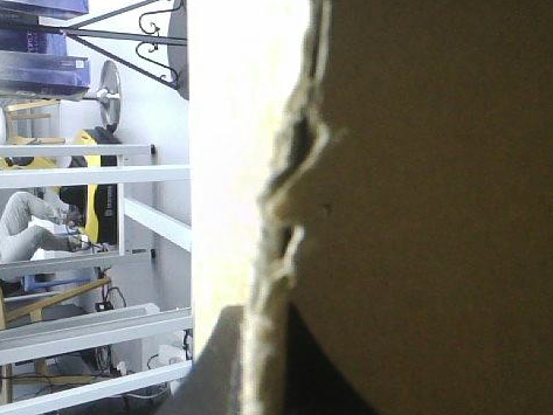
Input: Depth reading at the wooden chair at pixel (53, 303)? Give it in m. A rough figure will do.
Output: 3.3 m
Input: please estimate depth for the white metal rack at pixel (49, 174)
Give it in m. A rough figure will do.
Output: 1.7 m
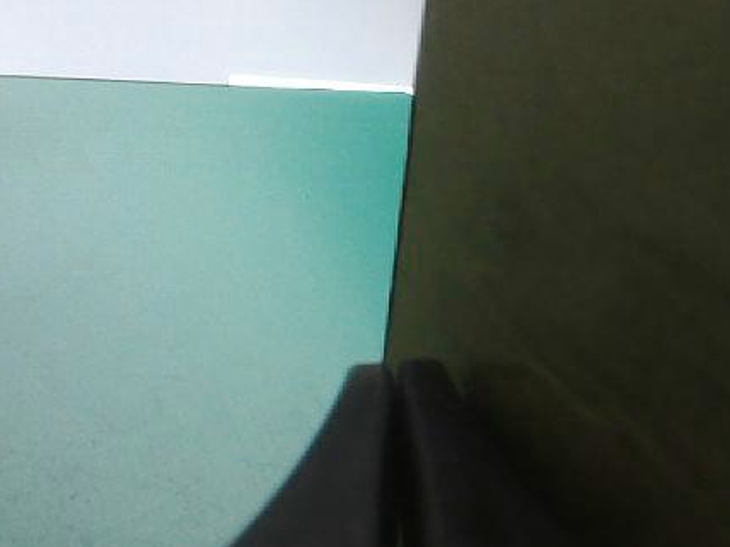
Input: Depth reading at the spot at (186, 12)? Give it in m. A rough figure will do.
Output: 0.8 m
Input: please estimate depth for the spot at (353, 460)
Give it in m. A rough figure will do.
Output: 0.1 m
